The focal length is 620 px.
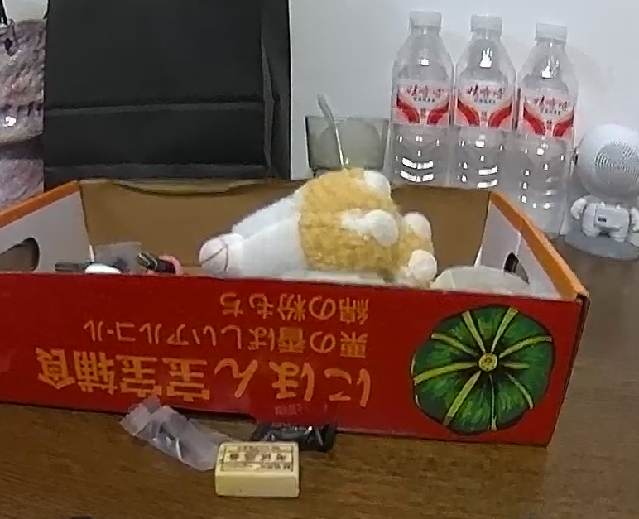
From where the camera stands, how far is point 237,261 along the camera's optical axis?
0.345 m

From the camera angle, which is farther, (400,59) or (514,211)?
(400,59)

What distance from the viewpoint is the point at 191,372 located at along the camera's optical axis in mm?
256

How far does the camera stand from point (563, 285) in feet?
0.833

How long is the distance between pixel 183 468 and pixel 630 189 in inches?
20.43

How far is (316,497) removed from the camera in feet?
0.717

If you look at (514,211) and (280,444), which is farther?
(514,211)

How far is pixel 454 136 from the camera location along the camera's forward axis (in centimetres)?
60.9

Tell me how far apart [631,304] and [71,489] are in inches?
16.61

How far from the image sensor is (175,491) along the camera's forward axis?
219 mm

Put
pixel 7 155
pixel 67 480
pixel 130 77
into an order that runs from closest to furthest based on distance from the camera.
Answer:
pixel 67 480 → pixel 130 77 → pixel 7 155

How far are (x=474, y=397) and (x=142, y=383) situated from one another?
0.473ft

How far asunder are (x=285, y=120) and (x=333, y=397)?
452 millimetres

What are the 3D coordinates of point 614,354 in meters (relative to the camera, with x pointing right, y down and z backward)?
(0.186, 0.053, -0.353)

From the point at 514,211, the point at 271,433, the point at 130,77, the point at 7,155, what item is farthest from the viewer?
the point at 7,155

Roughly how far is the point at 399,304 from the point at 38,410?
0.179 metres

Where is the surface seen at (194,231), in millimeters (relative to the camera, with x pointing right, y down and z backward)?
(-97, -23, -475)

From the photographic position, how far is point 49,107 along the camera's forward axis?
2.017ft

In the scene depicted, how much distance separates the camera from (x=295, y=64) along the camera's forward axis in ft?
2.207

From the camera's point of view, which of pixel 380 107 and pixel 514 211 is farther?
pixel 380 107

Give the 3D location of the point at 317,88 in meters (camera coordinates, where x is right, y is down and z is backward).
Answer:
(-0.002, -0.193, -0.676)

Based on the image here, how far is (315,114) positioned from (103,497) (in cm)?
53.9

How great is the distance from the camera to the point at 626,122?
0.608 metres
